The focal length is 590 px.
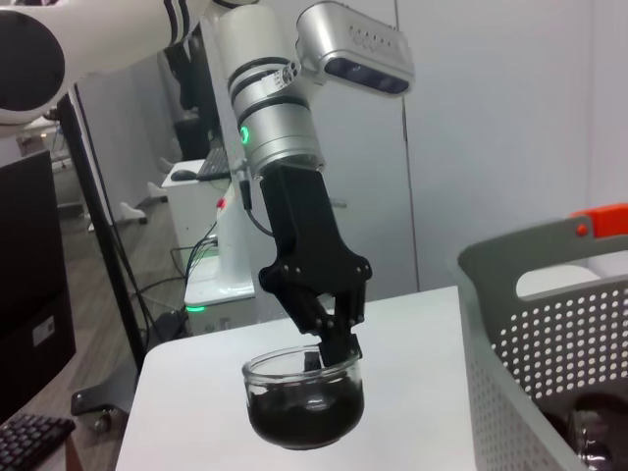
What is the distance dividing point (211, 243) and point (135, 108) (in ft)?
5.667

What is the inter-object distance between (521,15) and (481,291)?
38.8 centimetres

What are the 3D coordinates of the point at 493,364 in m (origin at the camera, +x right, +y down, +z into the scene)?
(0.106, 0.076, 0.365)

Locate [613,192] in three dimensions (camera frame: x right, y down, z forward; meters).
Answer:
(0.357, -0.057, 0.730)

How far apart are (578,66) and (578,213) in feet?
1.053

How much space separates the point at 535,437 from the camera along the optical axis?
33.2 centimetres

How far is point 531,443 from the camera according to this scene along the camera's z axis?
1.117 feet

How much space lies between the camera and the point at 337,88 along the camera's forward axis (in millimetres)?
711

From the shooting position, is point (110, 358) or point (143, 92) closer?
point (110, 358)

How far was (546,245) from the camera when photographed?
47.9 centimetres

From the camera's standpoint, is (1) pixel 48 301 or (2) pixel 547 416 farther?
(1) pixel 48 301

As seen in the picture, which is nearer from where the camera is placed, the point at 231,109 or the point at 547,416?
the point at 547,416

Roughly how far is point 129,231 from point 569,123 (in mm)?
2834

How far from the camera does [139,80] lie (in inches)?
140.68

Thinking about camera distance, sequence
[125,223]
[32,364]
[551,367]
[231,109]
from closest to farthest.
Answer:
[551,367] < [231,109] < [32,364] < [125,223]

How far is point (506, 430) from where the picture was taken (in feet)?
1.239

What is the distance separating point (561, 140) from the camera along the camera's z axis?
76.6 centimetres

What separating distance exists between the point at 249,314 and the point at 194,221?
0.442 metres

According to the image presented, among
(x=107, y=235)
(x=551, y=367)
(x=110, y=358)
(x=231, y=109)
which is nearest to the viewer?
(x=551, y=367)

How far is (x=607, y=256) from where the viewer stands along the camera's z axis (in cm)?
78.0

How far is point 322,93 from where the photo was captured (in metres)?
0.712

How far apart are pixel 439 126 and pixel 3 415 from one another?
28.88 inches

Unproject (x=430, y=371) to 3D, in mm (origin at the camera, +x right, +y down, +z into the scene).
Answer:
(116, 139, 627)
